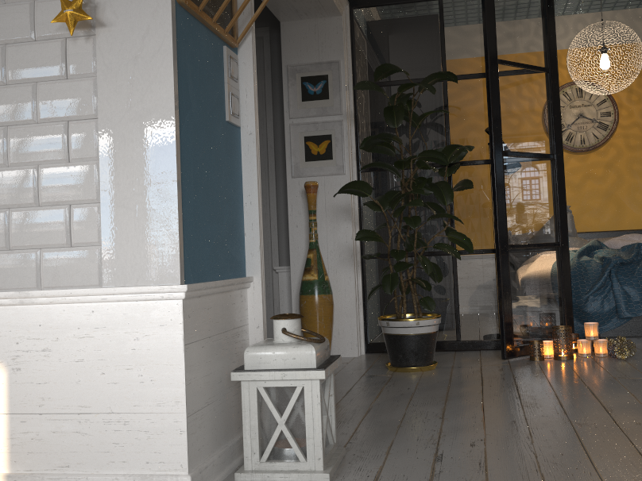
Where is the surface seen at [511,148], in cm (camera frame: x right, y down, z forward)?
(114, -55, 415)

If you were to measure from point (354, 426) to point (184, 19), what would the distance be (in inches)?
62.5

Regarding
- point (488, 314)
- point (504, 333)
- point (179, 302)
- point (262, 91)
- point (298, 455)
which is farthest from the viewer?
point (262, 91)

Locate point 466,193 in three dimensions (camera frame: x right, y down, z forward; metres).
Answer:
(0.95, -0.31, 4.54)

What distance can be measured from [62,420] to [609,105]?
20.5ft

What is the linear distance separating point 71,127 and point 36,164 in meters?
0.15

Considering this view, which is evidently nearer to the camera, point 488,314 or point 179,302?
point 179,302

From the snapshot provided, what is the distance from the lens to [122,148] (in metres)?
1.99

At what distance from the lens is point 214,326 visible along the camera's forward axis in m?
2.20

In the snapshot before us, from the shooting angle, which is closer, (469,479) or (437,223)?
(469,479)

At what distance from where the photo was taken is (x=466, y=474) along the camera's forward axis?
2.06 meters

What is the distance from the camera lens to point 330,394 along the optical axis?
2.30m

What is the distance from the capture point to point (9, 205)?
206 centimetres

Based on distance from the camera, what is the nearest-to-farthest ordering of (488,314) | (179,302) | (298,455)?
(179,302) < (298,455) < (488,314)

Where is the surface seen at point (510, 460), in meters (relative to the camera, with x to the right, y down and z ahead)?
(0.58, 0.68, 2.16)

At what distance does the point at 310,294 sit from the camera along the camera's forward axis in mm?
4284

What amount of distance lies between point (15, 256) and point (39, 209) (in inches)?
6.0

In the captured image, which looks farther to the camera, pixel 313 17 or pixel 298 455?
pixel 313 17

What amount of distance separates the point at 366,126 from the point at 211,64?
251cm

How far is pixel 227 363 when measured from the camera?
2.29m

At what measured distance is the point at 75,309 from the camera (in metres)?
2.04

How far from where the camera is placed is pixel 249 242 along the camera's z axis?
251 cm

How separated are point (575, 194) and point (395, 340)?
3851 mm
